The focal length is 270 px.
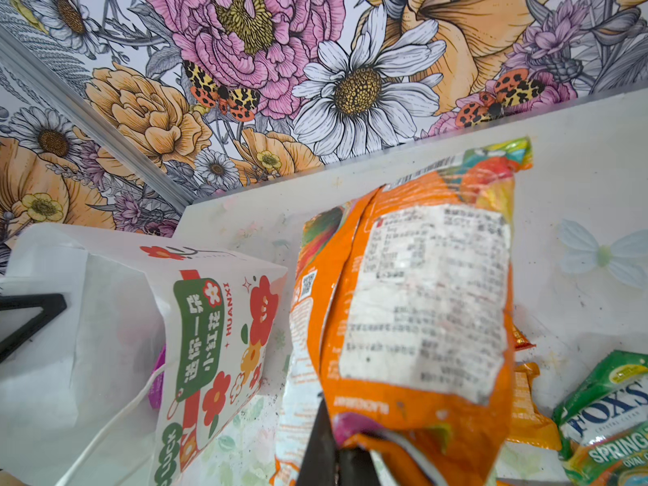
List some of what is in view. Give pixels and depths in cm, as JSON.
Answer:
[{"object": "bag", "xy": [123, 336], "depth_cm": 32.2}, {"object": "large orange snack packet", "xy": [418, 302], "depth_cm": 7.6}]

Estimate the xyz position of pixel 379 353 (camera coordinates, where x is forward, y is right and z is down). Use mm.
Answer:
(74, 15, 29)

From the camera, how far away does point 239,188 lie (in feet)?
2.774

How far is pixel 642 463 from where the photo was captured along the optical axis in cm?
21.0

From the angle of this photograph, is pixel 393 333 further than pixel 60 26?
No

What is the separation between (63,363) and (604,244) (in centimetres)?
64.4

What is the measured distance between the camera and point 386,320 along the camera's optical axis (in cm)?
7.7

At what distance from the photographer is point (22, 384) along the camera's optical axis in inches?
9.69

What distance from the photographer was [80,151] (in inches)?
27.54

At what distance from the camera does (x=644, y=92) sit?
44.1 cm

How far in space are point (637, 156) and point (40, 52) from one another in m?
1.104

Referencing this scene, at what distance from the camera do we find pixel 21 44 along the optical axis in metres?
0.607

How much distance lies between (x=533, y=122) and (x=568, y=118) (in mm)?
51

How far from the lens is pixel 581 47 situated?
0.453 meters

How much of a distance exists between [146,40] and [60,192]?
372 mm

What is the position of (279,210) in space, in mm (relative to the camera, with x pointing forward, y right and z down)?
(681, -108, -72)

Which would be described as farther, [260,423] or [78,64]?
[78,64]

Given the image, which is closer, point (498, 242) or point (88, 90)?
point (498, 242)
